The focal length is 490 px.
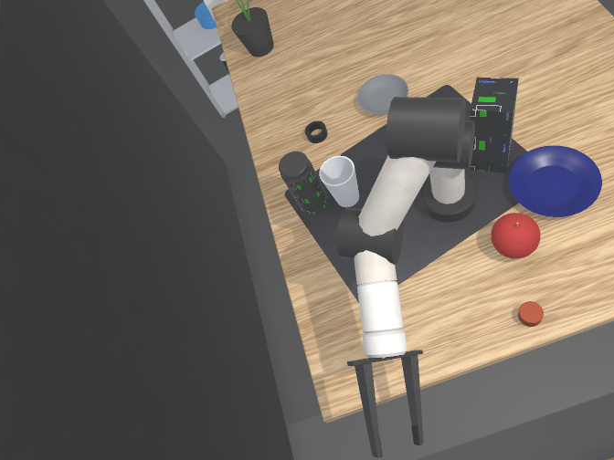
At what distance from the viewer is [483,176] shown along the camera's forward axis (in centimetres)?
92.1

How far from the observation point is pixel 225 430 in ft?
3.437

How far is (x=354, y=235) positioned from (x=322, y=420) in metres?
0.919

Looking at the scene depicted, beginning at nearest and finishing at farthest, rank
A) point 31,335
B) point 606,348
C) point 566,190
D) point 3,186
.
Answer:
point 31,335
point 3,186
point 566,190
point 606,348

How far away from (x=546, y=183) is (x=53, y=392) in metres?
0.845

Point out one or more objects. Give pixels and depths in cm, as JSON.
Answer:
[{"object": "cylinder", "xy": [530, 314], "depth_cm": 76.5}, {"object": "plate", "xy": [555, 181], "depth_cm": 87.1}, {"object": "box", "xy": [492, 122], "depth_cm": 79.8}, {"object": "cup", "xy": [337, 175], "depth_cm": 96.1}]

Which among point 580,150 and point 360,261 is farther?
point 580,150

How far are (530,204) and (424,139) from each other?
39.5cm

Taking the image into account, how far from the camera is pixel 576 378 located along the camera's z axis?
1287mm

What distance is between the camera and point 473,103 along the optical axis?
2.596 feet

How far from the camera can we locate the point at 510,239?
784 millimetres

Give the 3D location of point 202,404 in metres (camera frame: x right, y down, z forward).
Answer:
(-0.211, 0.354, 0.992)

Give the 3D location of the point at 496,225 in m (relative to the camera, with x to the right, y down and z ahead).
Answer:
(0.318, -0.007, 0.809)

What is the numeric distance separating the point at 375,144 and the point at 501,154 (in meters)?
0.263

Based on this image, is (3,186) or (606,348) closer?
(3,186)

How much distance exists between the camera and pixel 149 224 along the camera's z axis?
3.539ft

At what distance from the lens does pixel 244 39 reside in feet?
3.956

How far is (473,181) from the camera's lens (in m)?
0.887
